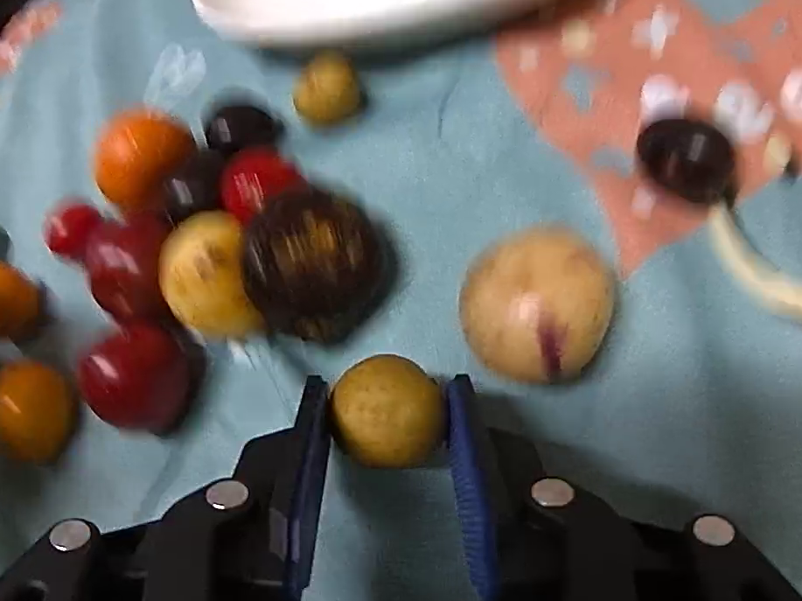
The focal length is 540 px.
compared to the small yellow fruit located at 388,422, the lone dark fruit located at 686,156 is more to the right in this shot.
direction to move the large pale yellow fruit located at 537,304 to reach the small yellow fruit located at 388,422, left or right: left
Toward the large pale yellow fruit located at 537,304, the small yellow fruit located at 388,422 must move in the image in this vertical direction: up.
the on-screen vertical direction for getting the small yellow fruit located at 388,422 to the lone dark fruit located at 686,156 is up
